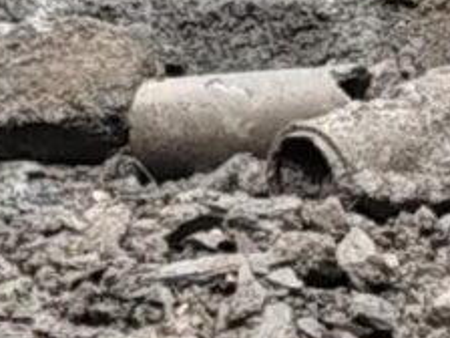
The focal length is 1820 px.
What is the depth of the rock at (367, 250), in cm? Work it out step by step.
Edge pixels: (340, 236), (389, 288)
Actual span ≈ 20.3 cm
Span in the image = √((389 − 340)² + (288 − 236)²) = 71 px
Distance from the camera = focal length × actual span ÷ span in the image = 1820 × 20.3 ÷ 71 = 520.4 cm
